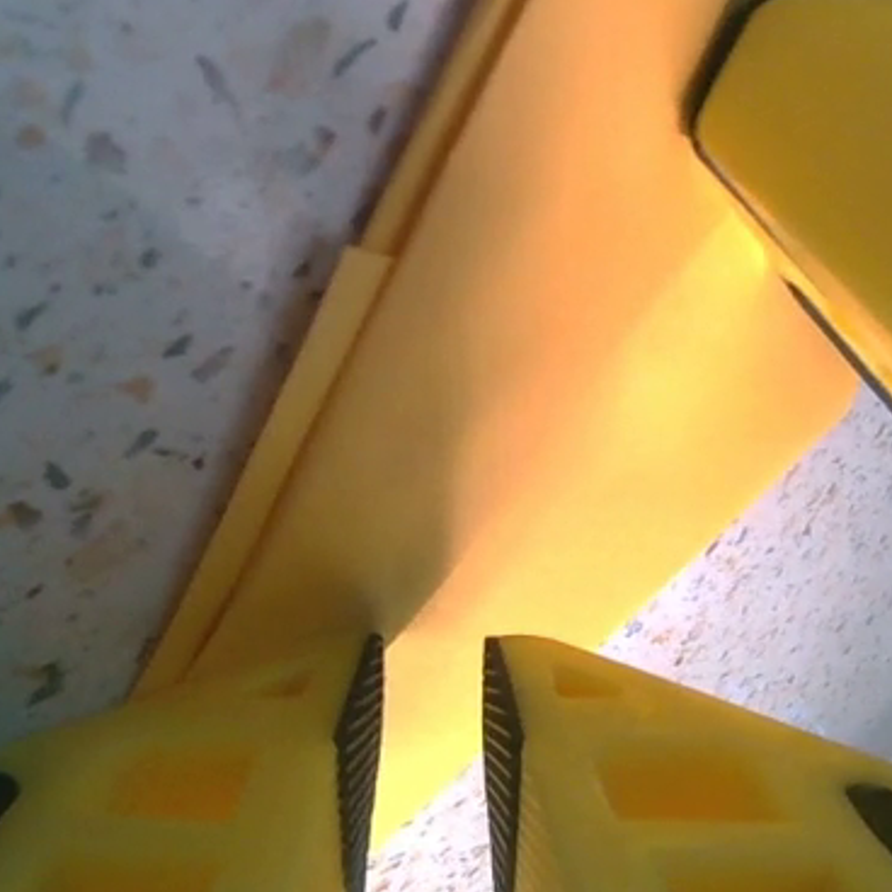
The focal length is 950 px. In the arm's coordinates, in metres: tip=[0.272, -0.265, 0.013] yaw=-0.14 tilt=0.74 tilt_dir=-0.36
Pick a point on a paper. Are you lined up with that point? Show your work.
Paper: at (561, 335)
Spot straight below the gripper: (397, 651)
Gap right in the image ≈ 0.021 m
Gap up in the image ≈ 0.029 m
Image right, in the arm's axes = (cos(yaw), sin(yaw)) = (cos(-0.14), sin(-0.14)) = (0.990, -0.140)
Image up, in the arm's axes = (-sin(yaw), cos(yaw)) = (0.140, 0.990)
Move = gap right × image right + gap up × image up = 0.021 × (0.990, -0.140) + 0.029 × (0.140, 0.990) = (0.025, 0.026) m
New position = tip + move = (0.272, -0.265) + (0.025, 0.026) = (0.297, -0.239) m
Length of the move = √(0.025² + 0.026²) = 0.036 m
Lined up (within 0.02 m)? 0.036 ≥ 0.02, so no
